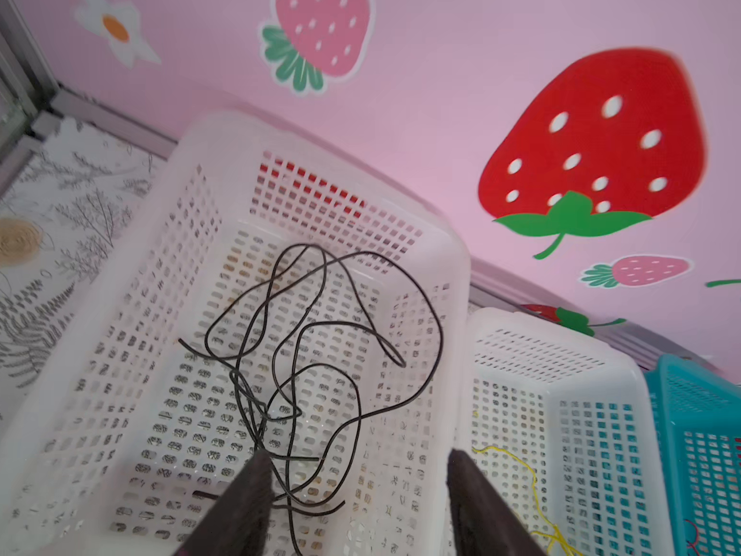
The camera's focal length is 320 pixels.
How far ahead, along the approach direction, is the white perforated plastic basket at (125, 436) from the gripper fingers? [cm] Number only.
11.4

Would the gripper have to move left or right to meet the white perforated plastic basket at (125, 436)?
left

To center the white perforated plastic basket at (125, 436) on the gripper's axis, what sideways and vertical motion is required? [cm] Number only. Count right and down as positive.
[-18.1, 12.1]

